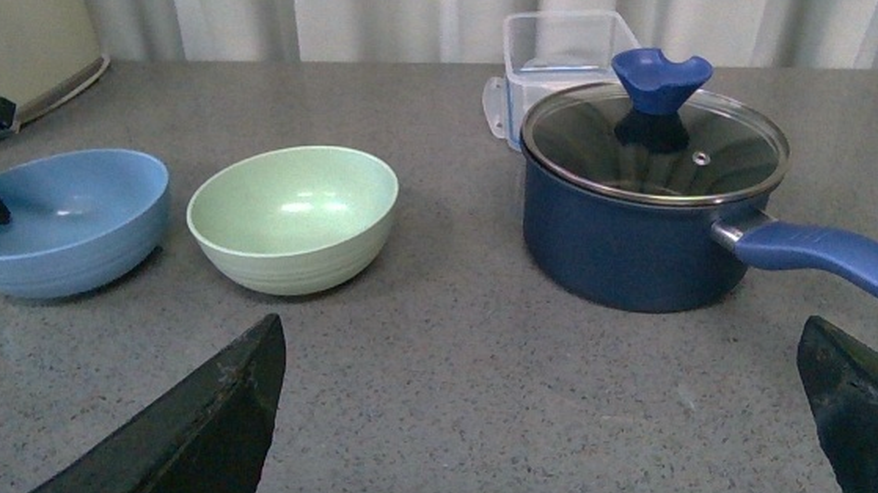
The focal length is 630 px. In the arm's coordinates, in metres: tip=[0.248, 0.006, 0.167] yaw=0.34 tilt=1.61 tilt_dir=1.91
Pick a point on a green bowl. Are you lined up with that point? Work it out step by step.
Green bowl: pixel (292, 219)
Where the gripper would land if lowered straight down: below the picture
Offset right in the picture ~ -0.151 m
Offset up in the picture ~ 0.320 m
Picture right, in the arm's axes = (cos(yaw), sin(yaw)) = (cos(0.34), sin(0.34)) = (0.943, 0.333)
Picture up, in the arm's axes = (-sin(yaw), cos(yaw)) = (-0.333, 0.943)
Move = offset right * picture right + offset up * picture up = -0.151 * (0.943, 0.333) + 0.320 * (-0.333, 0.943) = (-0.249, 0.251) m
Target = tip + move = (0.248, 0.006) + (-0.249, 0.251) = (-0.001, 0.257) m
Length of the move = sqrt((-0.249)**2 + 0.251**2) = 0.354 m
Lined up (within 0.02 m)? 0.354 >= 0.02, so no
